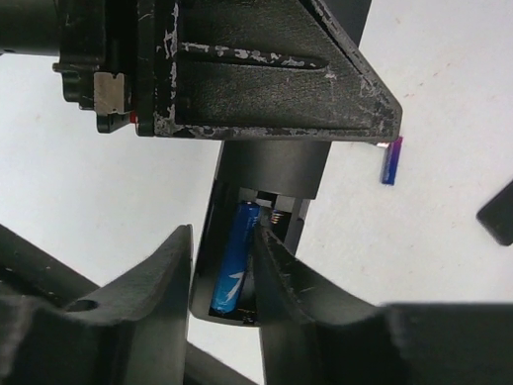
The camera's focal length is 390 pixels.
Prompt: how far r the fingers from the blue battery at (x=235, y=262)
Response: 0.012m

